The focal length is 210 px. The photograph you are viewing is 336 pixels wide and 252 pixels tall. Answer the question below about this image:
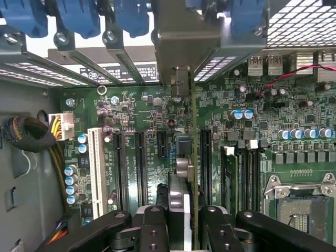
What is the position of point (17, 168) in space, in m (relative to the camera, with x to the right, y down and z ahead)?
(-0.107, 0.028, 0.146)

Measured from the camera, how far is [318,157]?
0.635ft

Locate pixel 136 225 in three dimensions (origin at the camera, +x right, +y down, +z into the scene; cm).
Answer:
(-1.5, 4.6, 9.8)

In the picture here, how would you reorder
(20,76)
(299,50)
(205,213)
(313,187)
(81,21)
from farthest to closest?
(313,187) → (299,50) → (20,76) → (205,213) → (81,21)

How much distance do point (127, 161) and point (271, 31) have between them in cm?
15.4

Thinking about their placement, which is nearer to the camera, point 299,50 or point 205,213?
point 205,213

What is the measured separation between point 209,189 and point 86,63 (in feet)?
0.50

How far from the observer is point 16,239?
0.469ft

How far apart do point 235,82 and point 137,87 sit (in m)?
0.09

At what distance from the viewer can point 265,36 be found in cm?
8.6

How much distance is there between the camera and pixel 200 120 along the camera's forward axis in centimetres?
19.6

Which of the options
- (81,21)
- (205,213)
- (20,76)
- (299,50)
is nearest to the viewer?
(81,21)

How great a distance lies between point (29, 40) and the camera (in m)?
0.09

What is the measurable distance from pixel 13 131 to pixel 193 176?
0.12 m

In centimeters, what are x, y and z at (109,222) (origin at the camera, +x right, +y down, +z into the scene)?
(-2.6, 4.2, 9.2)

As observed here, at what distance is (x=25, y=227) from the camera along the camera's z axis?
15.2 centimetres

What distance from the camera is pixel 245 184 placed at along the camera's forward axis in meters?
0.20

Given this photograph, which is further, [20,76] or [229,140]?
[229,140]

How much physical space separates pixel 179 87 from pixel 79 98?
0.12 metres

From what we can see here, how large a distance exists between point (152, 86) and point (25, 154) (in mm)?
115

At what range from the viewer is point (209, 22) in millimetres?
82

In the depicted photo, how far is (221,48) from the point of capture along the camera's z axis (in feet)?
0.29

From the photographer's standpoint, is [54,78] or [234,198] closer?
[54,78]
